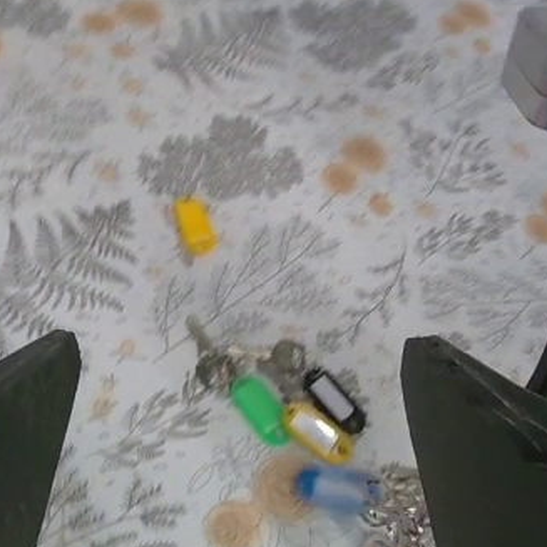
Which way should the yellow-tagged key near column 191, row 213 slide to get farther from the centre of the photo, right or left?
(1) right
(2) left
2

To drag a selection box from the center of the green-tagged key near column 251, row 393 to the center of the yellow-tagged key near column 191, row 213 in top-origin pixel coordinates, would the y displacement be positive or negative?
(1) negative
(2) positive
1

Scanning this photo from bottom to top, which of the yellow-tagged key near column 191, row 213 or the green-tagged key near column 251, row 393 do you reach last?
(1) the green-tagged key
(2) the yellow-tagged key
2

